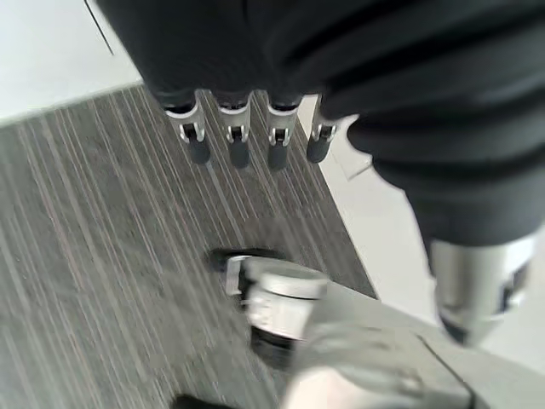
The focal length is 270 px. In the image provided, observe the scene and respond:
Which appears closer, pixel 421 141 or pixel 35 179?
pixel 421 141

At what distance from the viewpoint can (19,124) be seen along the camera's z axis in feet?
2.01

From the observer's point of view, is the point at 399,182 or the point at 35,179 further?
the point at 35,179

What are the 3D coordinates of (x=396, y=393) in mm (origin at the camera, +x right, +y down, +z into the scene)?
(52, 77, 118)

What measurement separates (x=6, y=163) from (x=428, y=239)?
2.794 ft

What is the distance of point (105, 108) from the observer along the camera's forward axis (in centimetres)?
64.9

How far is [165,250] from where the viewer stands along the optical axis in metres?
0.61

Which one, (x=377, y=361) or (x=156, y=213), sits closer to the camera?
(x=377, y=361)

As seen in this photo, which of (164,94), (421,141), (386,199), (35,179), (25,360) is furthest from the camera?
(35,179)

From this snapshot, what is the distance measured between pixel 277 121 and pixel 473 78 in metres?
0.11

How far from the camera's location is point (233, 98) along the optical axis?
125mm

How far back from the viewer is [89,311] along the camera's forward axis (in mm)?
575

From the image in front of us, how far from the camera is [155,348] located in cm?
57.7

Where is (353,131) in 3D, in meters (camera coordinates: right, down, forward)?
(0.019, -0.023, 0.068)

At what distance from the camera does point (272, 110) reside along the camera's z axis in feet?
0.44

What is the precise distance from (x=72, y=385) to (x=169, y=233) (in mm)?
368

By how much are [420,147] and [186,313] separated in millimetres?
623

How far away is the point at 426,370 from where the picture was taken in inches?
4.92

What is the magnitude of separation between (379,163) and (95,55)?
68.9cm

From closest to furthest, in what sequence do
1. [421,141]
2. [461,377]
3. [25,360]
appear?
[421,141], [461,377], [25,360]

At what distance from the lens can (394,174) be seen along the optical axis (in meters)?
0.07

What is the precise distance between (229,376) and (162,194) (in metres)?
0.44

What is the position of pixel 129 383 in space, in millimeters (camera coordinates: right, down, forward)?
(-316, 350, 564)
